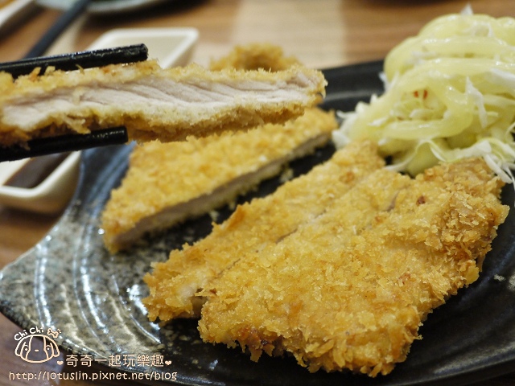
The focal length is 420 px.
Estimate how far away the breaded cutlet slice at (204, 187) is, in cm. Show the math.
Edge pixels: (101, 216), (333, 115)
Physical size ≈ 14.6 cm
Apparent size = √((333 - 101)² + (216 - 115)²) = 253 px
Distance from the camera = focal length · physical size / apparent size = 420 · 14.6 / 253 = 24.2 cm
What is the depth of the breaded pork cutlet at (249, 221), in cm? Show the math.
Edge pixels: (148, 313), (372, 145)
Physical size ≈ 13.2 cm
Apparent size = √((372 - 148)² + (313 - 145)²) = 280 px
Distance from the camera = focal length · physical size / apparent size = 420 · 13.2 / 280 = 19.8 cm
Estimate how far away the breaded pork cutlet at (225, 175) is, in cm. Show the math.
Edge pixels: (101, 216), (334, 113)
Physical size ≈ 14.7 cm
Apparent size = √((334 - 101)² + (216 - 113)²) = 255 px
Distance from the camera = focal length · physical size / apparent size = 420 · 14.7 / 255 = 24.2 cm
